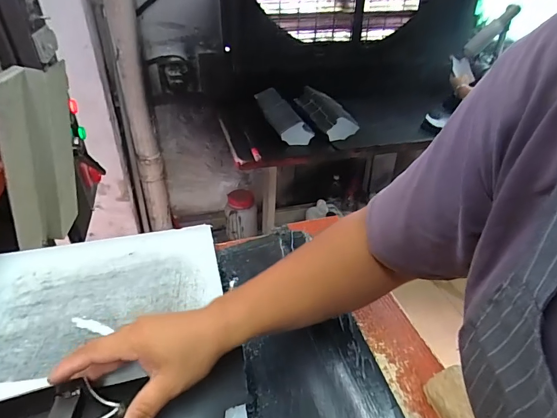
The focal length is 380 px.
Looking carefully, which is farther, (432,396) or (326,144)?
(326,144)

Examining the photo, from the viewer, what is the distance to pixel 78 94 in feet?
4.72

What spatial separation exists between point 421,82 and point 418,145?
62.1 centimetres

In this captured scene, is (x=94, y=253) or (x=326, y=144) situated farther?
(x=326, y=144)

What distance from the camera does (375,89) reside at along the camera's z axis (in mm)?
1948

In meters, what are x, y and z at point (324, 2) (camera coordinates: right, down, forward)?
(0.208, -0.945, 1.736)

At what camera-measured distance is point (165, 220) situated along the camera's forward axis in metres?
1.96

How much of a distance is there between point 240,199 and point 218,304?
1.69 metres

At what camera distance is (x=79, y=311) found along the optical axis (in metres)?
0.44

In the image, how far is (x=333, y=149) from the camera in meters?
1.46

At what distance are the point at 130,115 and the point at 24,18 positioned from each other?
41.13 inches

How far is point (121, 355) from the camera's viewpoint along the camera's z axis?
325 millimetres

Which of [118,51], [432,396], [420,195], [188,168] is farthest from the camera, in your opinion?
[188,168]

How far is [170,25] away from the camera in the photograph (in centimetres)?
157.3

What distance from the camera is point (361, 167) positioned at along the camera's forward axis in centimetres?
212.9

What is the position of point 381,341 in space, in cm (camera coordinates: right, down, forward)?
(11.8, 15.2, 43.7)

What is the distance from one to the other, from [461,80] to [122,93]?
1373 mm

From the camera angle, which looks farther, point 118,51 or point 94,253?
point 118,51

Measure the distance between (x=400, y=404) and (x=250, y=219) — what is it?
1761 mm

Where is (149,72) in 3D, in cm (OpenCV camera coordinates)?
(-55.6, -58.7, 163.9)

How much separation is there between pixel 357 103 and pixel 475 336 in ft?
6.08

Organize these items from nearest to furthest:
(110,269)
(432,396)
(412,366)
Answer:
(432,396)
(412,366)
(110,269)

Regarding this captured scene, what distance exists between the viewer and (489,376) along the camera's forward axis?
0.24 metres
